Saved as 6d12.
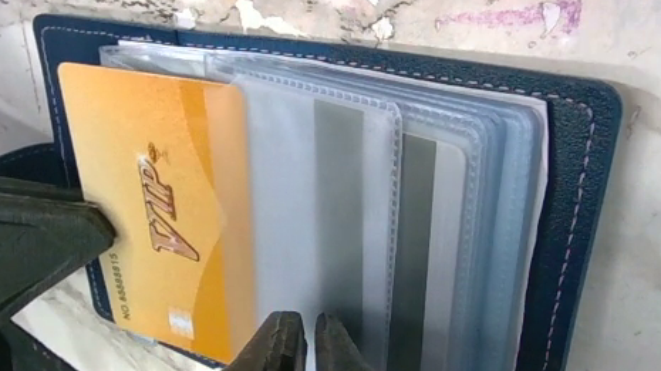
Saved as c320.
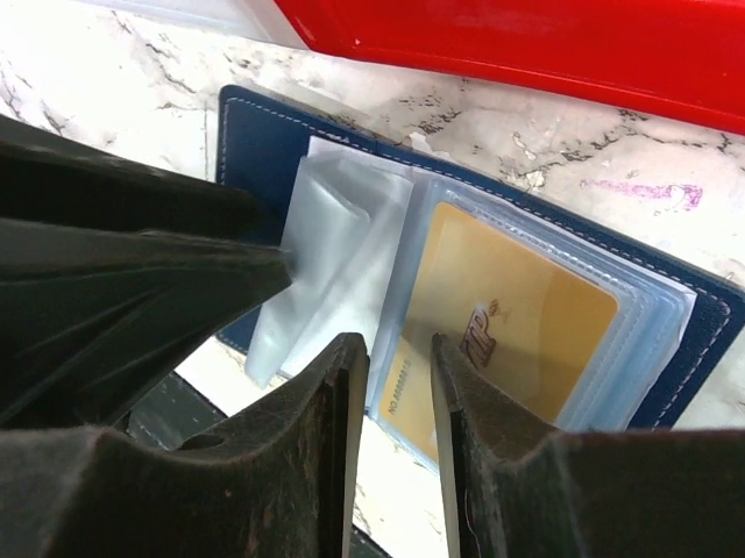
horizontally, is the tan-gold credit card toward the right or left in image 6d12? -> Left.
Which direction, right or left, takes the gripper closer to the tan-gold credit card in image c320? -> Right.
